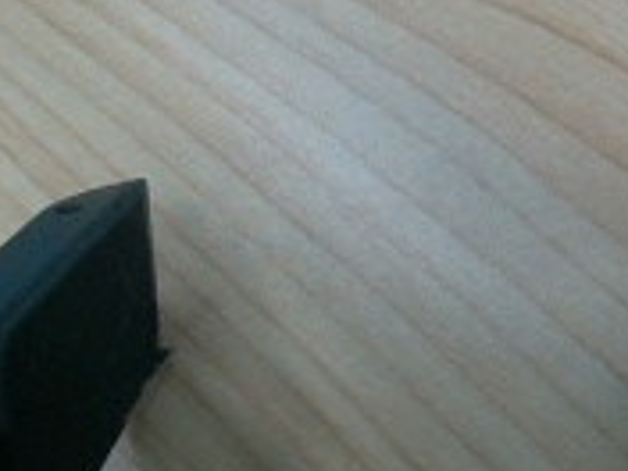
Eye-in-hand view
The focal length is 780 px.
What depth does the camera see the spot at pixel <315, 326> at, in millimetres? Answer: Approximately 104 mm.
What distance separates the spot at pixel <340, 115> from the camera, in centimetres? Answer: Close to 11.7 cm.
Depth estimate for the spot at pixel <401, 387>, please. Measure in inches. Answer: It's 3.9 in away.
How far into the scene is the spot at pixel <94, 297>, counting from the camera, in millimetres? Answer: The camera is 78 mm from the spot at pixel <94, 297>.
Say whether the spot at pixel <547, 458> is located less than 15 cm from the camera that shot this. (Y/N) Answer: Y
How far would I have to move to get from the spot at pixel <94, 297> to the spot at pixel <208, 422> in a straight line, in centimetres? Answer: I'd say 3.0 cm.
